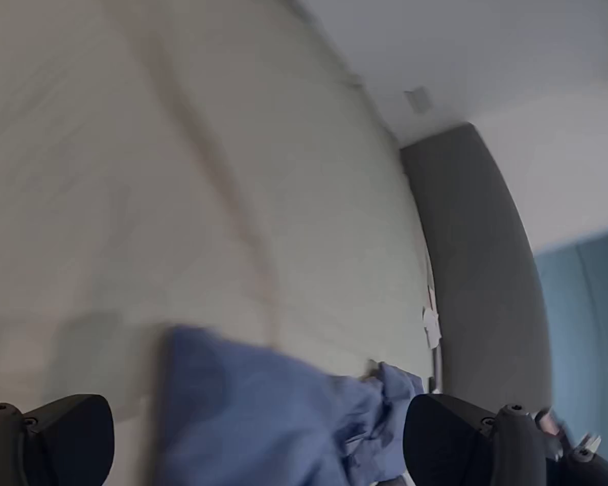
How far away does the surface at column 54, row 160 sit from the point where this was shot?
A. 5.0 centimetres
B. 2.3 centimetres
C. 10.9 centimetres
C
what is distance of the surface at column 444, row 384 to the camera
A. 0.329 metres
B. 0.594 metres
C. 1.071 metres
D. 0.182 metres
C
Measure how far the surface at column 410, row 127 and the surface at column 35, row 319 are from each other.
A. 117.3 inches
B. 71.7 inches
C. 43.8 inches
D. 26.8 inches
B
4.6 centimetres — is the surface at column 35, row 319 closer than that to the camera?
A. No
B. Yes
A
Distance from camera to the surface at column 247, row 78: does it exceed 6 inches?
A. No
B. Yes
B
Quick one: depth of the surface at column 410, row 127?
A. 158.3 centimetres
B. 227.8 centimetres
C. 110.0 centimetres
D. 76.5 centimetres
A
